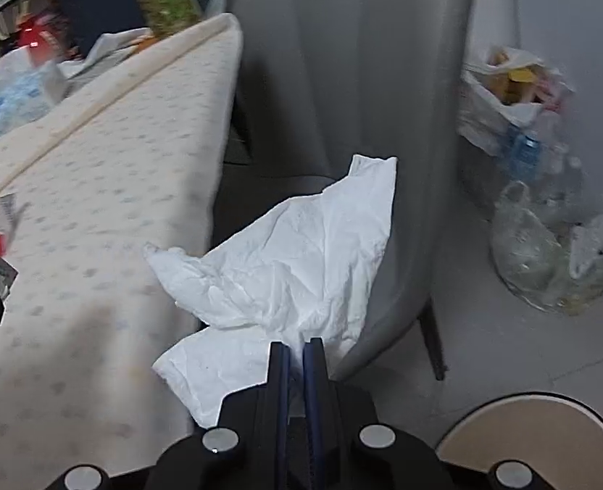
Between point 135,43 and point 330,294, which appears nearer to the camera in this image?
point 330,294

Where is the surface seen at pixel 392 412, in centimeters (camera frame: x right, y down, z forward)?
(19.3, 35.3, 88.4)

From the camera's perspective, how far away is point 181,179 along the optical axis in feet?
1.073

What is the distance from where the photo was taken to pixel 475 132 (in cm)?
101.8

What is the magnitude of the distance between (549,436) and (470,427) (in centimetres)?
12.5

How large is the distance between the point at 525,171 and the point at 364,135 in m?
0.487

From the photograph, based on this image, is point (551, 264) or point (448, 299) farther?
point (448, 299)

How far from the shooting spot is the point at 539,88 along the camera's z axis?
3.148 feet

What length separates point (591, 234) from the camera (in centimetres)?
76.6

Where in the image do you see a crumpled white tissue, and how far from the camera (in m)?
(290, 270), 0.145 m

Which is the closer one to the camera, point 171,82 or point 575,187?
point 171,82

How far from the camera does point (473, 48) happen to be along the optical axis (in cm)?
108.4

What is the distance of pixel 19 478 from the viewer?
174 mm

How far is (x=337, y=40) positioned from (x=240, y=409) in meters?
0.606

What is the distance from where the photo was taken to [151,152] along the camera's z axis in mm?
369

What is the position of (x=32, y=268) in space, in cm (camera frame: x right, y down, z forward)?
(-20.7, 1.9, 29.8)

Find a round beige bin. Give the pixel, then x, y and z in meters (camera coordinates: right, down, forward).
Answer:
[544,448], at (0.319, 0.266, 0.475)

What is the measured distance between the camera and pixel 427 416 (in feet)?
2.802

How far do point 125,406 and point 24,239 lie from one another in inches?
8.67
